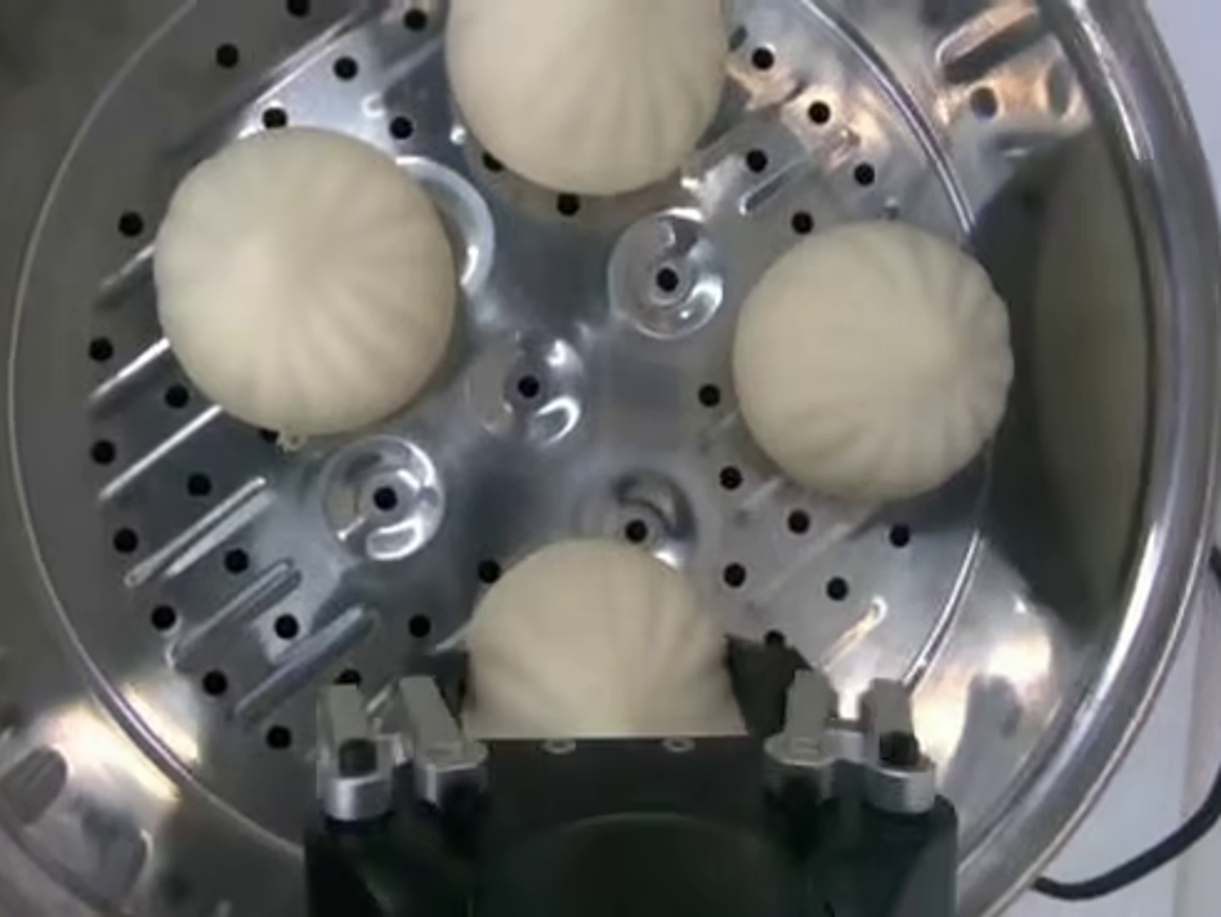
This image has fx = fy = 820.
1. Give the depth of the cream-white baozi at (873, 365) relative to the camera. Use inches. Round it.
Somewhere near 8 in.
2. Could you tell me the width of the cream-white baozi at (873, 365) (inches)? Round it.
The cream-white baozi at (873, 365): about 3 in.
